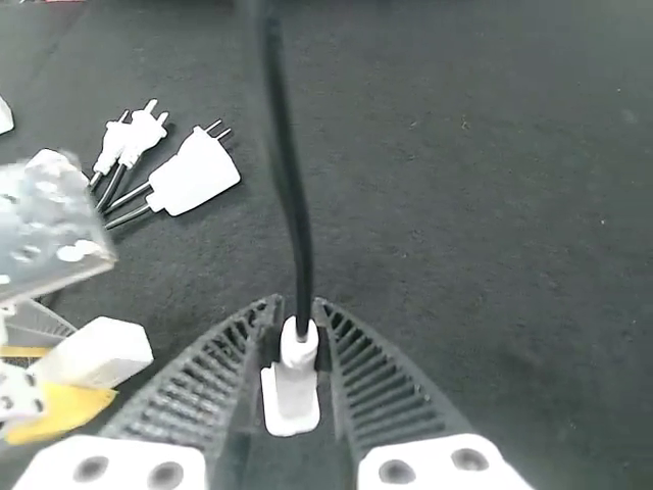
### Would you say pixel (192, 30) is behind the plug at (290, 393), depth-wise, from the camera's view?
yes

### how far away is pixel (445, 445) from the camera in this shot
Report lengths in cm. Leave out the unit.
7.8

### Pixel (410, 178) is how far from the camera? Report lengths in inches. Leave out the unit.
10.7

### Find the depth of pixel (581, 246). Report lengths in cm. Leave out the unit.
23.6

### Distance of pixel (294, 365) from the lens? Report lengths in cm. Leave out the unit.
12.4

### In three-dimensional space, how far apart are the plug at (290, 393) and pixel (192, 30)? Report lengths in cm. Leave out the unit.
33.9

